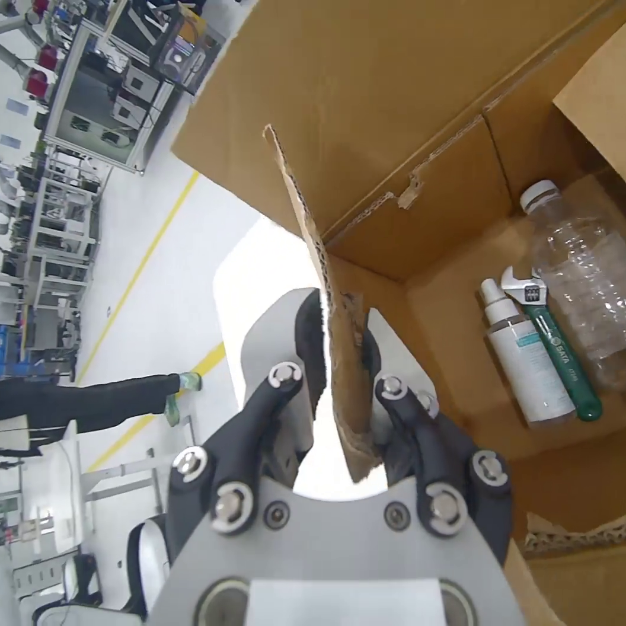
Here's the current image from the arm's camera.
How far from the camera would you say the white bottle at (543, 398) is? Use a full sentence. The white bottle at (543, 398) lies at roughly 23 centimeters from the camera.
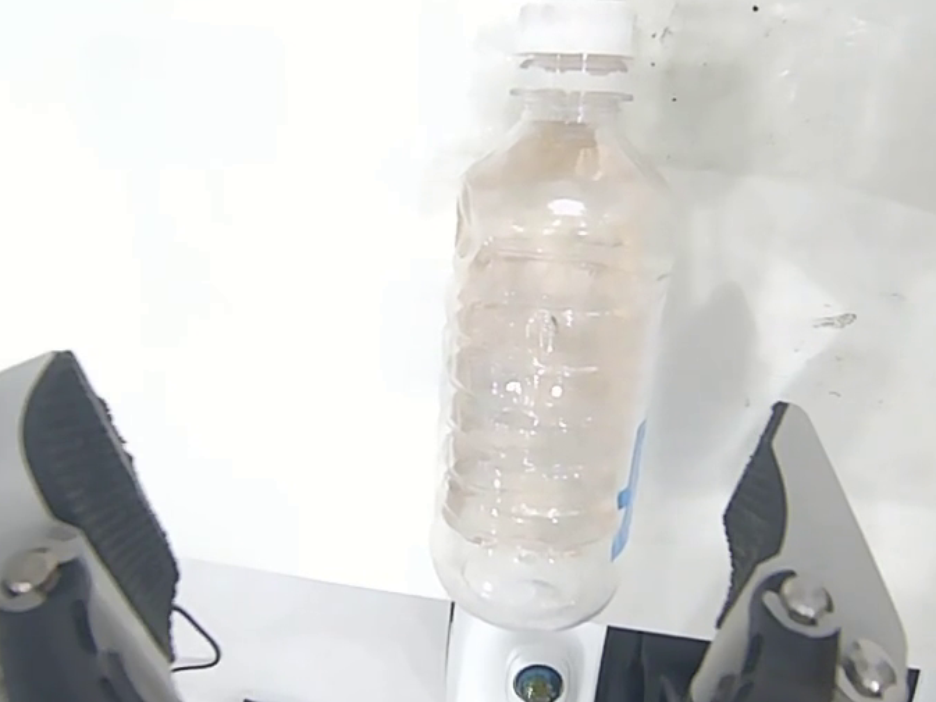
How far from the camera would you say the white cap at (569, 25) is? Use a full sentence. The white cap at (569, 25) lies at roughly 16 centimeters from the camera.
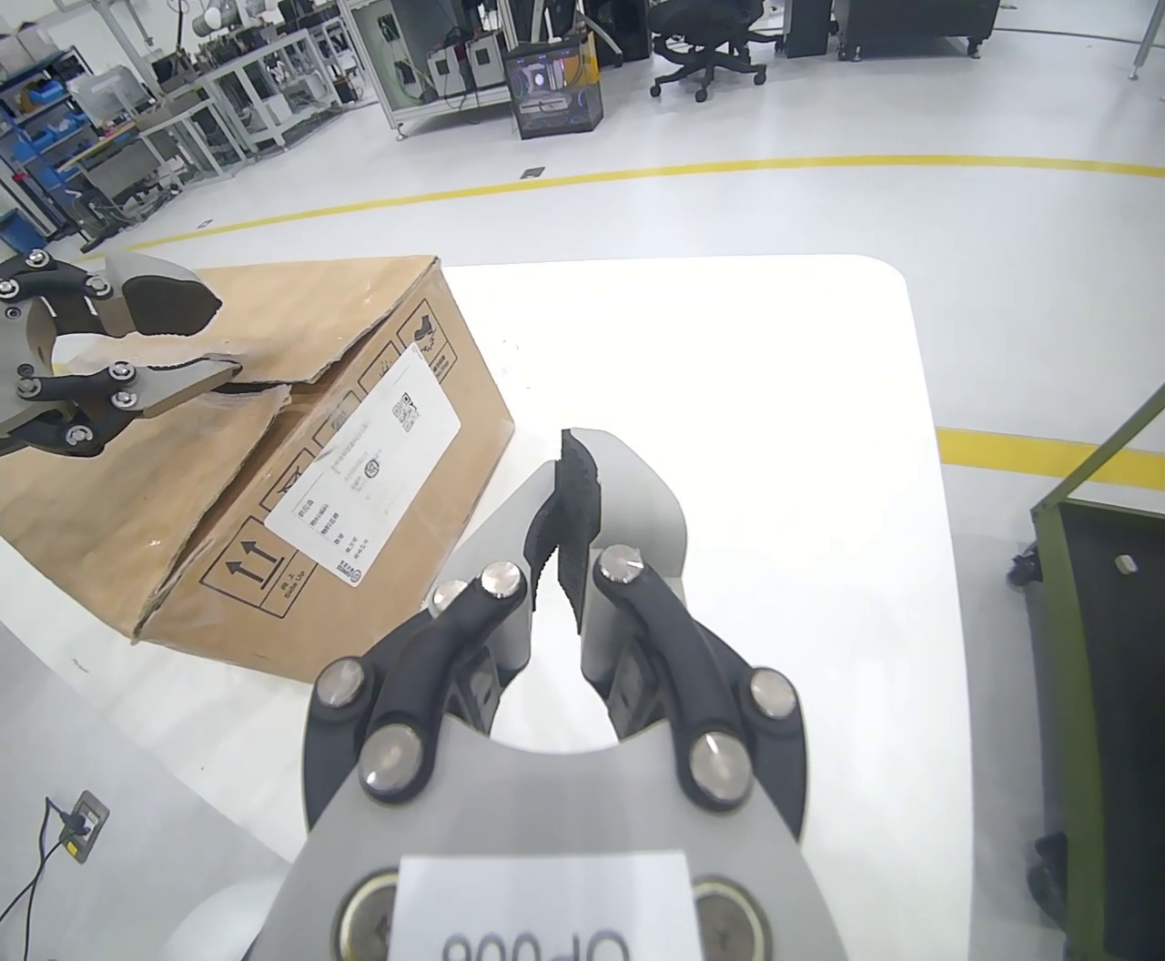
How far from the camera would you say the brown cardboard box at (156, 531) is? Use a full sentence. The brown cardboard box at (156, 531) lies at roughly 19 centimeters from the camera.
